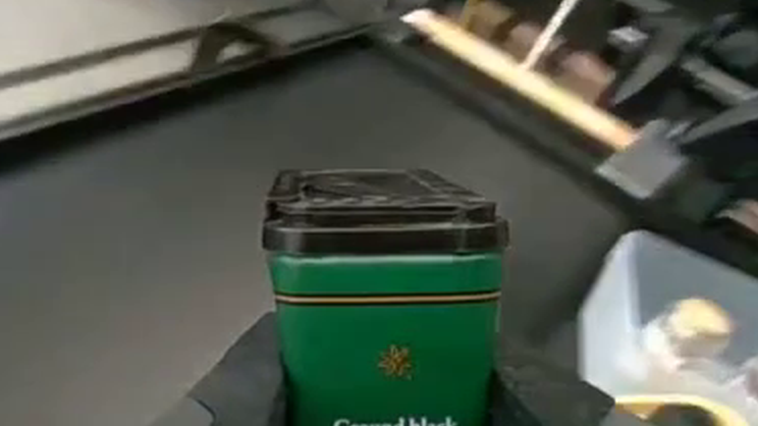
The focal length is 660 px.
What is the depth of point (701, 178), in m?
0.58
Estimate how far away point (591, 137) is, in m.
0.69
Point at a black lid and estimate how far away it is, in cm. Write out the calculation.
Pixel: (341, 213)
Opposite edges: (267, 211), (496, 211)
Size in the image = 496 − 267 = 229 px
True size ≈ 2.7 cm
Distance from the camera = focal length × true size / size in the image = 660 × 2.7 / 229 = 7.8 cm
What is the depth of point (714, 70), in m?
0.42
